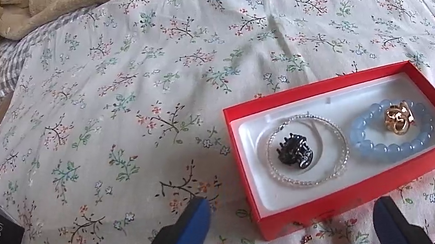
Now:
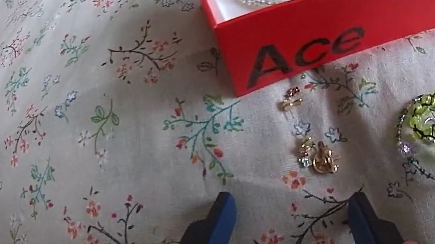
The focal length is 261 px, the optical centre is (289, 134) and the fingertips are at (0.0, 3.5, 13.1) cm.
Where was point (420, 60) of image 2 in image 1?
[407, 210]
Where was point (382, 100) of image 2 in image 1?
out of view
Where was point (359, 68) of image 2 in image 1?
[357, 223]
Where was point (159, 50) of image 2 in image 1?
[203, 191]
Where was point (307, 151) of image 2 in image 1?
out of view
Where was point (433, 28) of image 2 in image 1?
[424, 174]
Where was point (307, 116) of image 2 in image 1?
out of view
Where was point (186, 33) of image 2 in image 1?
[225, 178]
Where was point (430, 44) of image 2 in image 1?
[418, 193]
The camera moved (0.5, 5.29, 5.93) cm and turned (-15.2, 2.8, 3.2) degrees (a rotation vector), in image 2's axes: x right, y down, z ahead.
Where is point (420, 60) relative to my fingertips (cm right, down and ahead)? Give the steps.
Same point in image 1: (407, 210)
Lens distortion: too large to triangulate
Depth by eye ≈ 15.1 cm
Right of the camera ≈ 8.6 cm
Down from the camera ≈ -4.8 cm
From the fingertips = (right, down, depth) - fingertips = (8.6, -4.8, 15.1) - (0.0, 3.5, 13.1) = (8.6, -8.3, 2.0) cm
If I closed now, would that point be between the fingertips? no
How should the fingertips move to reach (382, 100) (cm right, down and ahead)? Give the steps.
Same point in image 1: out of view, so can't triangulate
Depth by eye ≈ 14.0 cm
Right of the camera ≈ 5.3 cm
Down from the camera ≈ -1.9 cm
From the fingertips = (right, down, depth) - fingertips = (5.3, -1.9, 14.0) - (0.0, 3.5, 13.1) = (5.3, -5.4, 0.9) cm
If I closed now, would that point be between the fingertips? no
